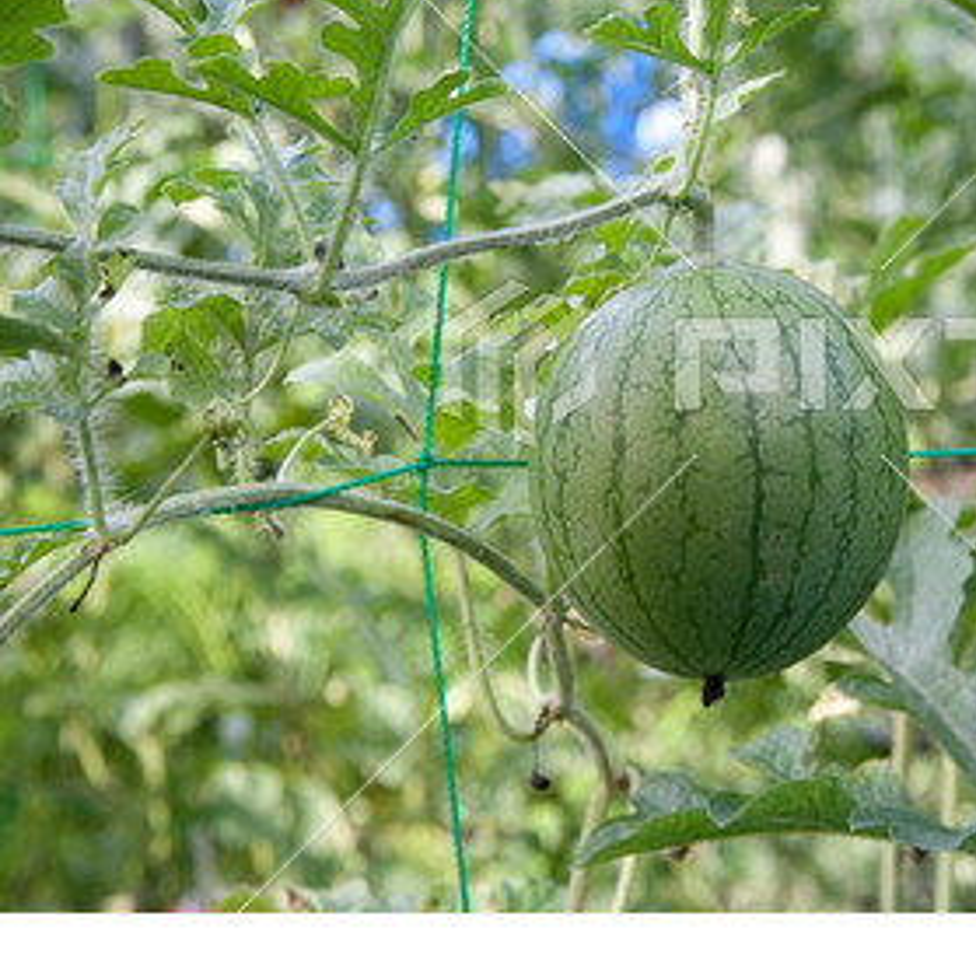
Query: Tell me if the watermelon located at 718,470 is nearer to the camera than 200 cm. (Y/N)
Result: Y.
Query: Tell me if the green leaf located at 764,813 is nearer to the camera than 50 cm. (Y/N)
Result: N.
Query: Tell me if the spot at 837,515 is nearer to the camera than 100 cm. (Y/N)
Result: Y.
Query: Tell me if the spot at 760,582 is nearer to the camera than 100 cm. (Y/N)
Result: Y.
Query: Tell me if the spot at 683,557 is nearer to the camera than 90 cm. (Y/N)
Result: Y.
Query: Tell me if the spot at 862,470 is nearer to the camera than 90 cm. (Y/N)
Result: Y.
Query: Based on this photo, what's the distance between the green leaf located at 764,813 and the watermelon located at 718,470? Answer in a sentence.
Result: The watermelon located at 718,470 lies at a distance from the green leaf located at 764,813 of about 13.5 cm.
